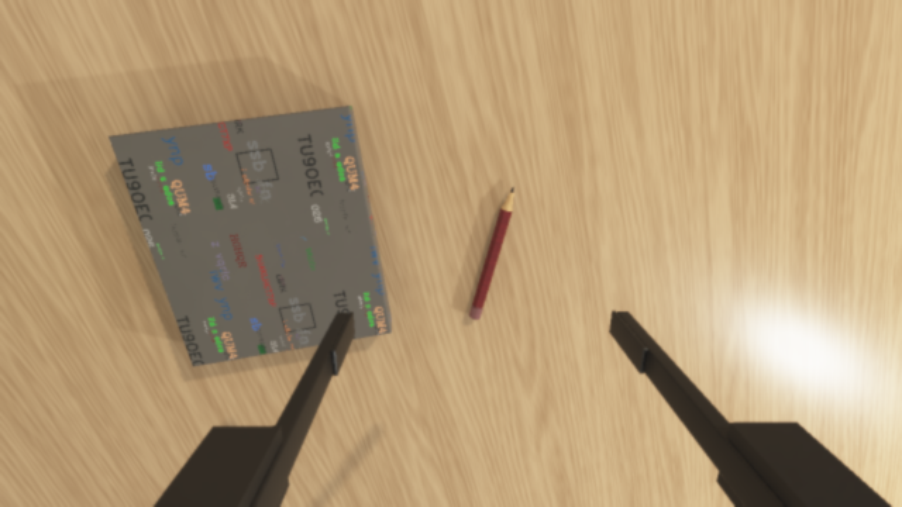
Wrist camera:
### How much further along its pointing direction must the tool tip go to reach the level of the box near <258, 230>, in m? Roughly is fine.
0.09 m

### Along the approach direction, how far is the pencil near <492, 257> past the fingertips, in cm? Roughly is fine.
12 cm

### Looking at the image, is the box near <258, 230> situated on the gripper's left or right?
left

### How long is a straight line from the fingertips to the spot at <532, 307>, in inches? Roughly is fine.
6 in

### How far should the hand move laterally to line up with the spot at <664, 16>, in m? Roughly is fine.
right 0.11 m

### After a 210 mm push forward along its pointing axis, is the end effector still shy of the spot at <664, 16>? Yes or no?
no

